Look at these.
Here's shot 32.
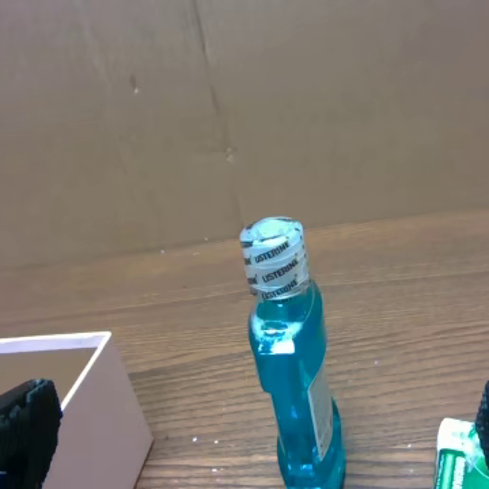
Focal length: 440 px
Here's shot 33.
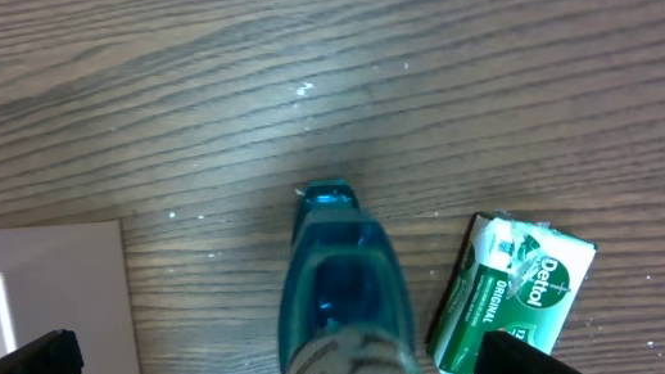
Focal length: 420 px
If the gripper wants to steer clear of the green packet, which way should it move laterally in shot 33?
left
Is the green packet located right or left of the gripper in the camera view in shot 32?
right
